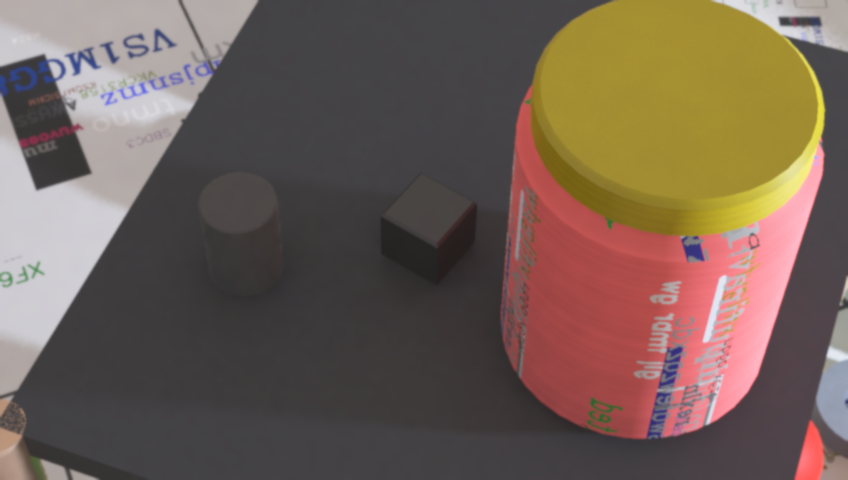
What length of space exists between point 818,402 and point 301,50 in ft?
1.73

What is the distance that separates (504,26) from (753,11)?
67.4 centimetres

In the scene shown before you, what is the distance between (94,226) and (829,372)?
506 mm

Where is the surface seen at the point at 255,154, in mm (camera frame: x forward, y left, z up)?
(574, 61, 31)

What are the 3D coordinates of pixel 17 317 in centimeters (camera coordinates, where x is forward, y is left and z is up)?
(106.2, 27.1, -5.2)

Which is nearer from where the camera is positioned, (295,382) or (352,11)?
(295,382)

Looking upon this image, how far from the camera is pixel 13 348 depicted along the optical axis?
1.05 meters

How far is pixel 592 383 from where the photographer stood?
479 mm

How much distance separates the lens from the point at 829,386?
101.2 centimetres

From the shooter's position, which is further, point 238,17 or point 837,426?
point 238,17

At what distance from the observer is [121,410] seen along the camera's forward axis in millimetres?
509

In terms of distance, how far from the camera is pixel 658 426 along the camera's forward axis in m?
0.49

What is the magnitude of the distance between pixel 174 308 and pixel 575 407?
13.9cm

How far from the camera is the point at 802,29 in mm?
1231

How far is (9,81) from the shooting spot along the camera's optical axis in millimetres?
1191

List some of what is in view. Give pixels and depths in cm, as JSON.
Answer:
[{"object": "jar", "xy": [656, 212], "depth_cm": 41.4}]

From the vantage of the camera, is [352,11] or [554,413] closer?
[554,413]

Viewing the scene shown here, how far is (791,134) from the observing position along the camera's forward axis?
1.394 ft
